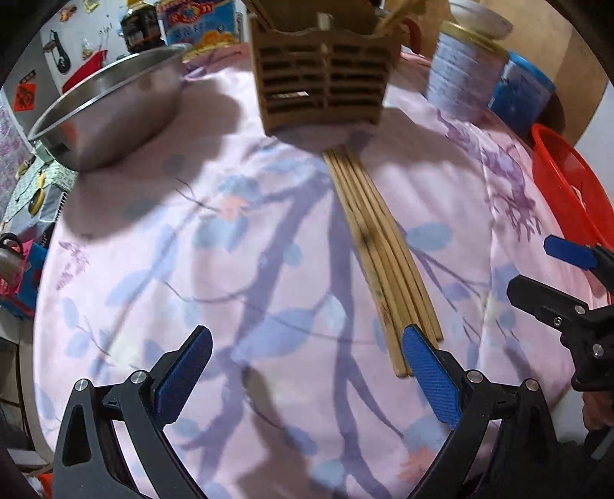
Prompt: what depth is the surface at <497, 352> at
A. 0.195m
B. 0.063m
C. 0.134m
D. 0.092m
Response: C.

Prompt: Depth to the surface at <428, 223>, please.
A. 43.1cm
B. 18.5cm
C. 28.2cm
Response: B.

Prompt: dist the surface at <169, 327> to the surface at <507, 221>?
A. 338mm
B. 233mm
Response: A.

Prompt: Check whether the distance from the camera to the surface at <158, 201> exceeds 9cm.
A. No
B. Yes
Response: B.

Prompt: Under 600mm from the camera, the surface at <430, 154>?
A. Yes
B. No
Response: A.

